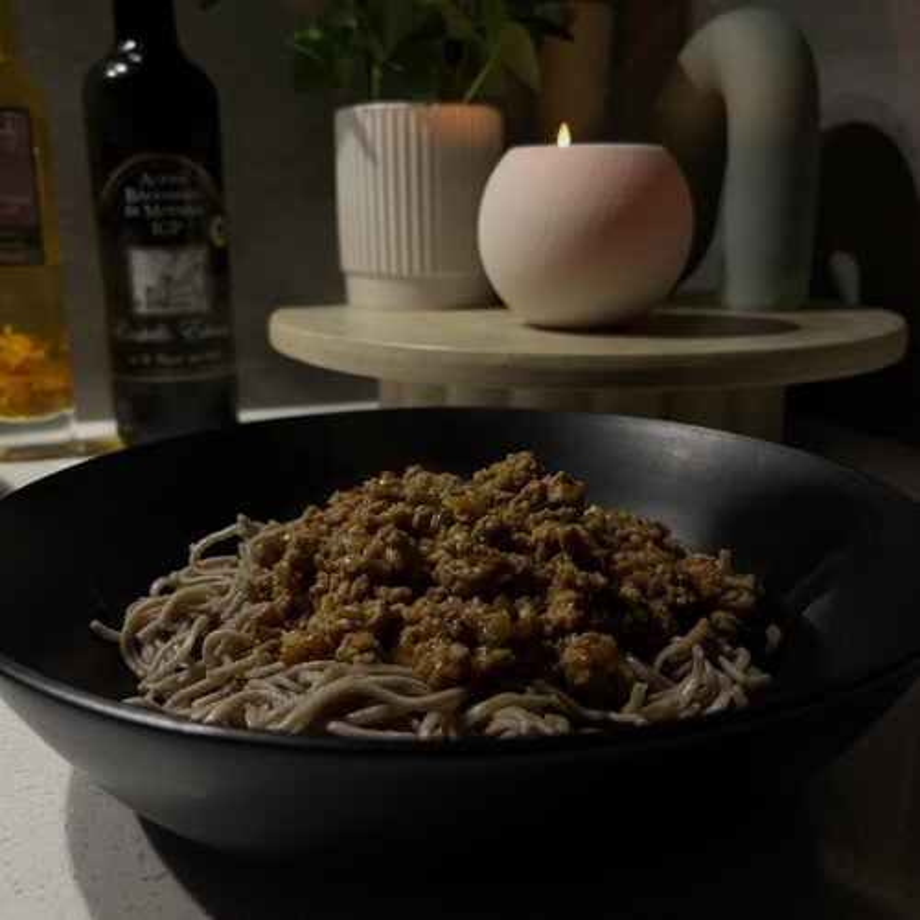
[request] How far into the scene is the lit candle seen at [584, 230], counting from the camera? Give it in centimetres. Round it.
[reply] It's about 76 cm away.
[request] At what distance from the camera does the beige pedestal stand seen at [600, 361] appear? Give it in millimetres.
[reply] 717 mm.
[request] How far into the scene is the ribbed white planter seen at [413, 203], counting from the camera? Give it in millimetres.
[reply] It's 870 mm away.
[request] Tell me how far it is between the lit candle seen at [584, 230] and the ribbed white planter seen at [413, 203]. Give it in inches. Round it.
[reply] Looks like 5 in.
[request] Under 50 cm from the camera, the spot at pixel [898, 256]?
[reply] Nope.
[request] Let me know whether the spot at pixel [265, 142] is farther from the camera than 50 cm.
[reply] Yep.
